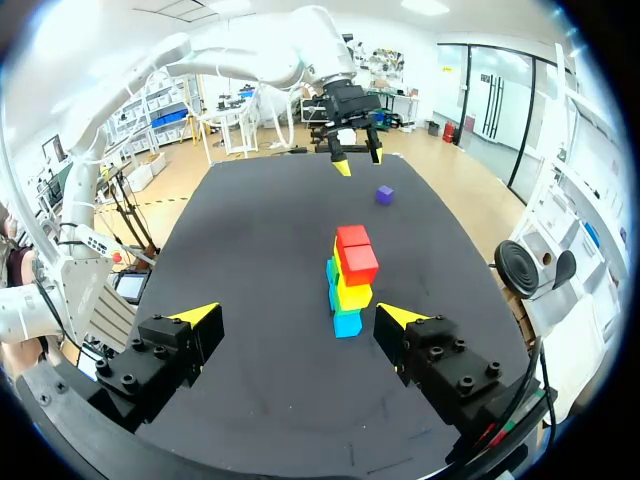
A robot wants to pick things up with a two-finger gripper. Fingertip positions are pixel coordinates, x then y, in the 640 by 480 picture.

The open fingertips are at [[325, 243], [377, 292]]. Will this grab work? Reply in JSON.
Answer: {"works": true}

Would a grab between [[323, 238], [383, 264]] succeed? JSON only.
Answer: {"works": true}

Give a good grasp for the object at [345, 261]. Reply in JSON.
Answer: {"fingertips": [[320, 270], [383, 263]]}

